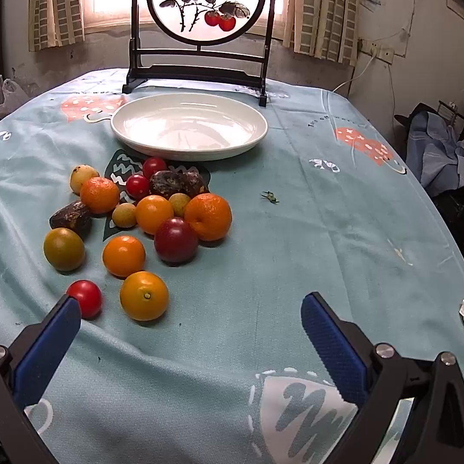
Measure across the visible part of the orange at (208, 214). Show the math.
Real size ~ 4.5 cm
Opposite edges: (195, 196), (224, 235)
Apparent size = sqrt((224 - 195)**2 + (235 - 196)**2) = 49 px
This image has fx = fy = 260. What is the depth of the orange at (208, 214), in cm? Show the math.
Distance from the camera = focal length * real size / apparent size = 260 * 4.5 / 49 = 23.9 cm
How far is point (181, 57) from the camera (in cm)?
110.1
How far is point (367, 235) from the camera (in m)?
0.262
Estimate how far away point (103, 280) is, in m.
0.217
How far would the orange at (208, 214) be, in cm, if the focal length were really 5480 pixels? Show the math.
Distance from the camera = focal length * real size / apparent size = 5480 * 4.5 / 49 = 503.3 cm
